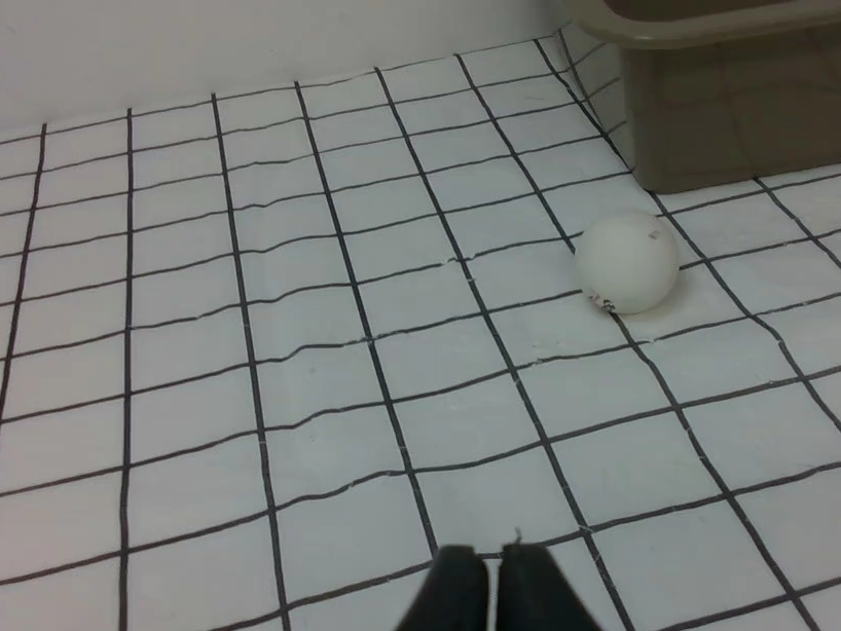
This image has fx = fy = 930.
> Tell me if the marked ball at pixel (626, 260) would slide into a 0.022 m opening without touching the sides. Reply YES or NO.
NO
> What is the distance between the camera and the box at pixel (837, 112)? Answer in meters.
About 0.408 m
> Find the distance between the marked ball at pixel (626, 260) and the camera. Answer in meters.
About 0.356 m
